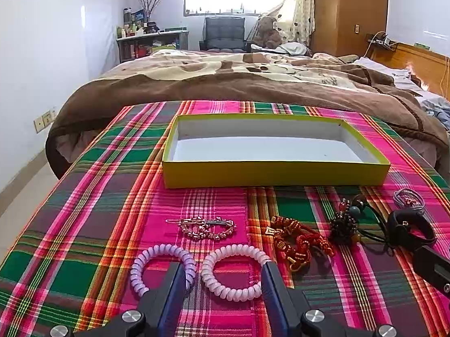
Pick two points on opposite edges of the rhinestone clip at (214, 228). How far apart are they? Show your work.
Physical size ~ 5.0 cm
Edges: (178, 227), (234, 229)
Size in the image = sqrt((234 - 178)**2 + (229 - 227)**2) = 56 px
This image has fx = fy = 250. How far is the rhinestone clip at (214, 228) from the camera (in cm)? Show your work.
Distance from the camera = focal length * physical size / size in the image = 250 * 5.0 / 56 = 22.3 cm
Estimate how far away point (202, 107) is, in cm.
48.8
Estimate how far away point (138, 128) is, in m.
0.406
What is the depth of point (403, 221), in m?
0.217
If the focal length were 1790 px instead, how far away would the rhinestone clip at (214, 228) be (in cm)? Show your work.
Distance from the camera = focal length * physical size / size in the image = 1790 * 5.0 / 56 = 159.8 cm
